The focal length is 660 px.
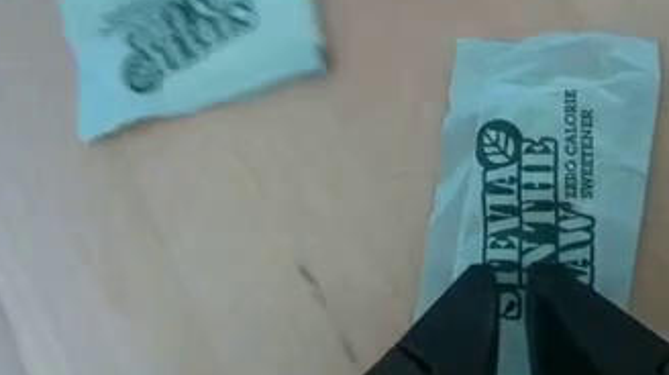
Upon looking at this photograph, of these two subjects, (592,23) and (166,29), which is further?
(166,29)

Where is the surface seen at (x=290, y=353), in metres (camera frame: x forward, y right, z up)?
(0.129, -0.008, -0.032)

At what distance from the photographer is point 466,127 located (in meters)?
0.11

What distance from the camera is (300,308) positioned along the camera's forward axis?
128mm

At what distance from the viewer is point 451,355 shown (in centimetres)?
7.1

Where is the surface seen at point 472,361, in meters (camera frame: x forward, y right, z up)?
(0.070, 0.015, -0.019)

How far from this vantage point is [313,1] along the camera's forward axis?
0.422ft

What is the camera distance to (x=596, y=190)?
4.06 inches

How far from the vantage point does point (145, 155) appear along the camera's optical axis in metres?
0.15

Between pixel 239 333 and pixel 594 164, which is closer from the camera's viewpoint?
pixel 594 164

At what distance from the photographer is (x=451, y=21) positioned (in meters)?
0.12

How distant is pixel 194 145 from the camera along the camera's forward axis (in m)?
0.14

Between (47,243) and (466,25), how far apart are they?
0.10 meters

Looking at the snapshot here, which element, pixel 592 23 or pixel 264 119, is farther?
pixel 264 119

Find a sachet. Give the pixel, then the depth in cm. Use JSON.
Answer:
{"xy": [549, 157], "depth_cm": 10.6}

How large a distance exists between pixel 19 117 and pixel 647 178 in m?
0.14

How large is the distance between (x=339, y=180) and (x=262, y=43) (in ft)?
0.10

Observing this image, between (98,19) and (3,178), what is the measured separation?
0.145 feet
